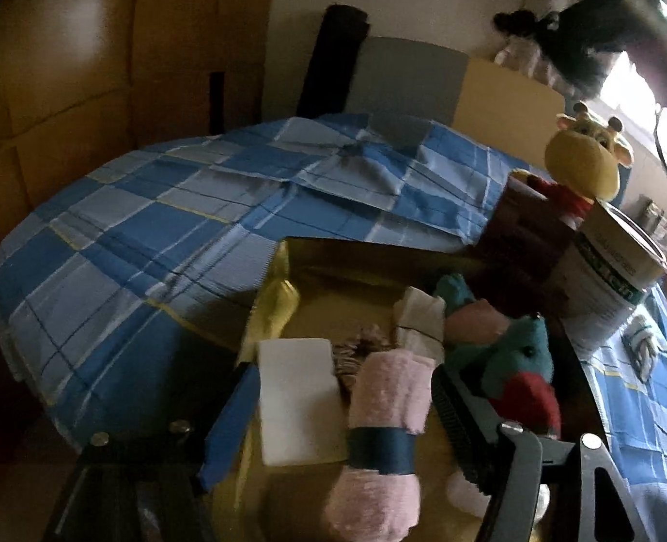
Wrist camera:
Out of the teal plush toy located at 517,360 and the rolled pink towel located at 386,437, closest to the camera is the rolled pink towel.
Along the optical axis, the blue checked sheet located at 153,220 is offset behind the spot at 266,334 by thirteen centimetres.
The camera sees the spot at 507,209 at a depth of thirty centimetres.
The distance from the camera to the spot at 146,68 exceeds that to the yellow cloth located at 275,306 by thirty-two centimetres.
The distance from the yellow cloth located at 275,306 to the white sponge block located at 294,399 is ten centimetres.
The gold box located at 348,287 is at a depth of thirty-one centimetres.
